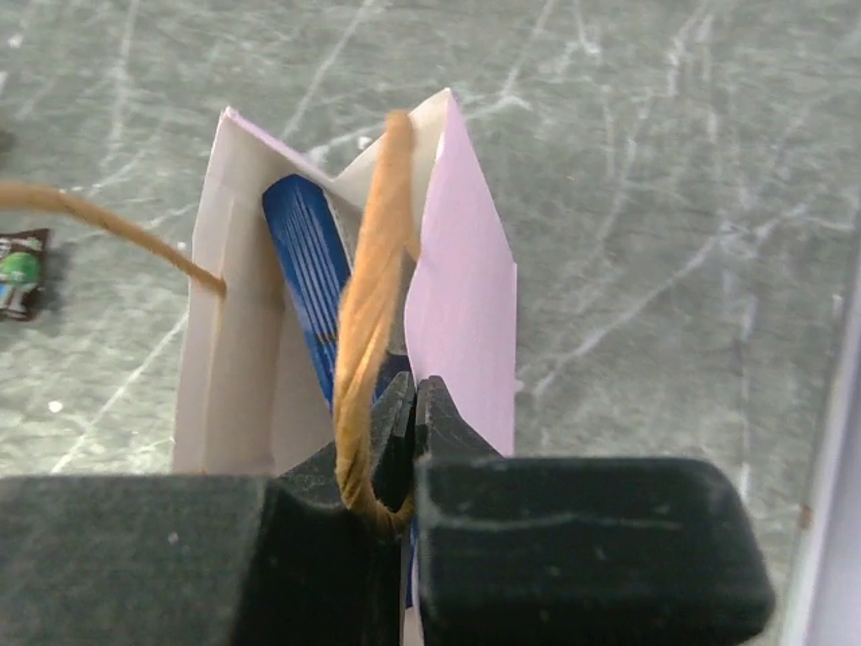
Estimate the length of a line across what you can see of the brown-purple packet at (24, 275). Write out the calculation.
True span ≈ 5.6 cm
Edge pixels: (24, 232), (24, 319)
Span in pixels = 319 − 232 = 87 px
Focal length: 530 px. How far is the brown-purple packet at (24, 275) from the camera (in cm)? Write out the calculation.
Distance from the camera = focal length × true span / span in pixels = 530 × 5.6 / 87 = 34.1 cm
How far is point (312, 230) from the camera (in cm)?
18.3
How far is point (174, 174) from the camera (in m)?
0.359
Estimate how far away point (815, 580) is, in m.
0.333
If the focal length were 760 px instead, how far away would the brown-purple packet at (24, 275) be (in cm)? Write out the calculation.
Distance from the camera = focal length × true span / span in pixels = 760 × 5.6 / 87 = 48.9 cm
